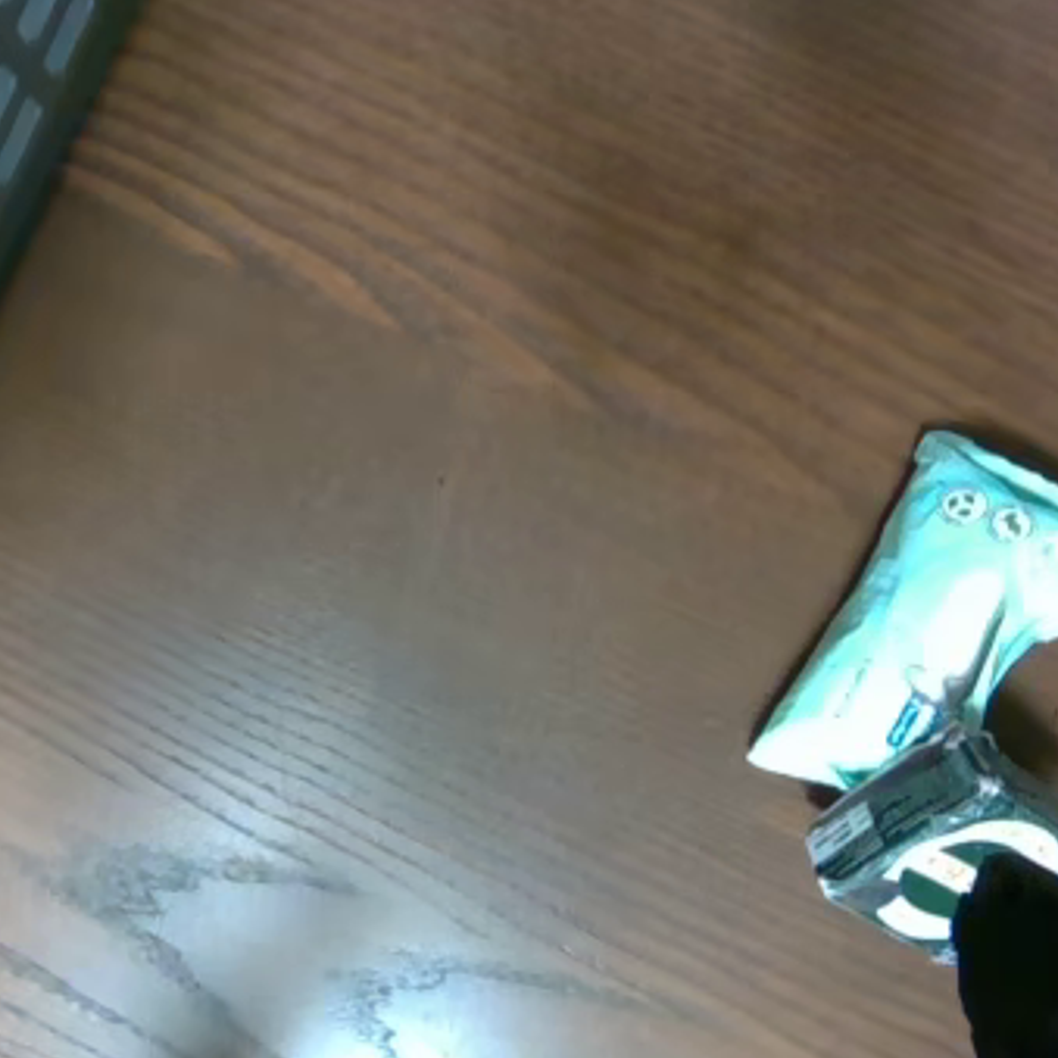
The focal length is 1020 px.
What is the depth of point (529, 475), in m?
0.34
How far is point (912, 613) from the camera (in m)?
0.31
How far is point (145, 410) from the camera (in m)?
0.34
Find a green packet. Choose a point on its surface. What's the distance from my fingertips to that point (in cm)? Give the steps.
Where the fingertips would meet: pixel (445, 917), depth ≈ 9.5 cm
Green packet: pixel (953, 806), depth ≈ 28.9 cm
Forward = object depth − fingertip depth = 28.9 − 9.5 = 19.4 cm
Right of the fingertips ≈ 14.4 cm
Down from the fingertips ≈ 3.7 cm
Straight-line distance = √(forward² + right² + down²) = √(19.4² + 14.4² + 3.7²) = 24.4 cm
